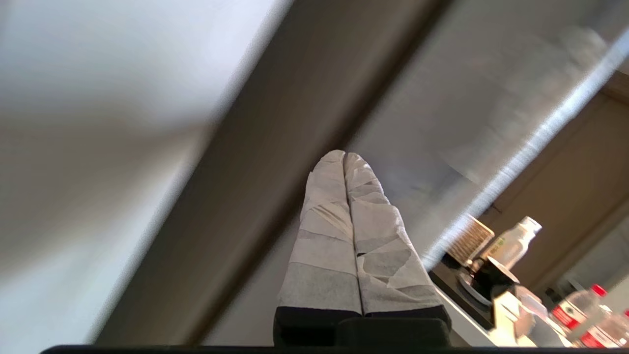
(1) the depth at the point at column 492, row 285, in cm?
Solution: 85.2 centimetres.
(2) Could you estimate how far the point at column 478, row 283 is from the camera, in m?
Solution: Roughly 0.865 metres from the viewpoint.
